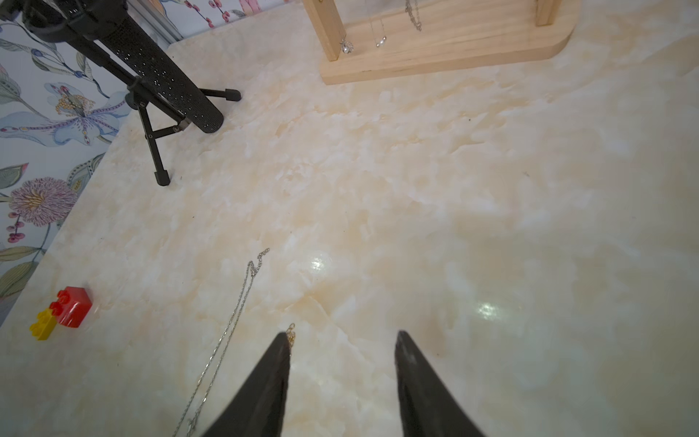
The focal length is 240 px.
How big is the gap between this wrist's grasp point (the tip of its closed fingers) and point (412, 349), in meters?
0.028

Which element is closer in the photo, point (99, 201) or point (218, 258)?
point (218, 258)

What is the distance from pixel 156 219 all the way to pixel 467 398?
0.411 metres

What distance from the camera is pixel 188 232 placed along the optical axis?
313 mm

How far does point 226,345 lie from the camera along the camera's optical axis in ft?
0.754

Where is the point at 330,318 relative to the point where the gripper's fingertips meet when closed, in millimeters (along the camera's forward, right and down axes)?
(105, -10, 33)

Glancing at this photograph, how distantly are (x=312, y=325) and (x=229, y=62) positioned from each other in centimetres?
44.3

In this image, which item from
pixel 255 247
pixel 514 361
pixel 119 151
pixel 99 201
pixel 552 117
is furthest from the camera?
pixel 119 151

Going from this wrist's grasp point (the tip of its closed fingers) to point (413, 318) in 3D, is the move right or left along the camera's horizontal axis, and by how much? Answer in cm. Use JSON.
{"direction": "right", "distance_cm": 5.1}

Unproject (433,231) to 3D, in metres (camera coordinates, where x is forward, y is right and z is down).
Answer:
(0.193, 0.073, 0.016)

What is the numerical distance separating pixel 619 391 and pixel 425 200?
0.144 metres

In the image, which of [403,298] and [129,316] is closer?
[403,298]

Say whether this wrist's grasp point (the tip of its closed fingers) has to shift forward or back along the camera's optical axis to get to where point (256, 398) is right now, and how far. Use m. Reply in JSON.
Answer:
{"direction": "back", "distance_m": 0.031}

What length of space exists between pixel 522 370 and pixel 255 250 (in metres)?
0.233

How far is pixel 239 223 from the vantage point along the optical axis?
28.2cm

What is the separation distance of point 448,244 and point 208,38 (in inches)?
24.13

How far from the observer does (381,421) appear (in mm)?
162

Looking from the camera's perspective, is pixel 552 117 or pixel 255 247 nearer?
pixel 552 117

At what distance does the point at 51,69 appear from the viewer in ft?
1.555

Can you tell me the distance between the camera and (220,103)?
1.299 ft

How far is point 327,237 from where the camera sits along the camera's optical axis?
22.9 cm

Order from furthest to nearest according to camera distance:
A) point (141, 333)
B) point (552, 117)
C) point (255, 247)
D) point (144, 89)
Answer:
point (144, 89) > point (141, 333) > point (255, 247) > point (552, 117)

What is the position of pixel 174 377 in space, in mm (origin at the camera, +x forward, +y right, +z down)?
(240, -164, 154)

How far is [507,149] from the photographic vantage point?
0.634 feet

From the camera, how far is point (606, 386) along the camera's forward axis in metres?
0.130

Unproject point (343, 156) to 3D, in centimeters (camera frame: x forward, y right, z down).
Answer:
(25.7, 0.2, -5.3)

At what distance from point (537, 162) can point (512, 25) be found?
12.5cm
